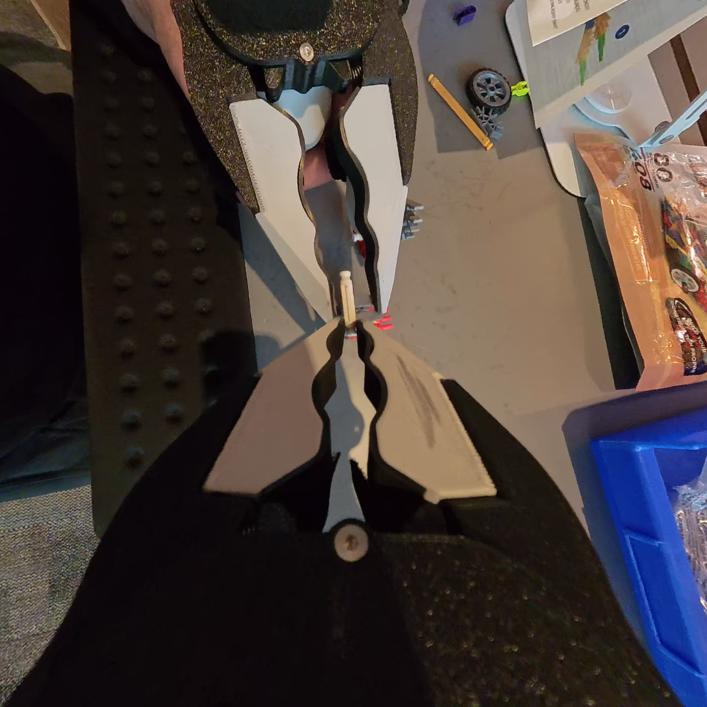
Looking at this photo, what's the depth of point (x=264, y=571)? Roughly is fine.

roughly 0.05 m

what is distance of point (x=588, y=281) to the camera
Roughly is fine.

roughly 0.27 m

what is distance of point (x=332, y=110) to the camera
Roughly is fine.

roughly 0.15 m

Determine the additional camera distance of point (x=691, y=451) over point (x=676, y=4). Roughly is fine.

roughly 0.08 m

Looking at this photo, would you say point (x=1, y=602) is nearer to the camera than point (x=281, y=599)?

nope

Determine the distance from point (x=332, y=110) to point (x=676, y=4). Roughly is fine.

roughly 0.22 m

How far apart, point to point, are point (x=264, y=571) and point (x=1, y=602)? Roughly is fine.

roughly 1.22 m

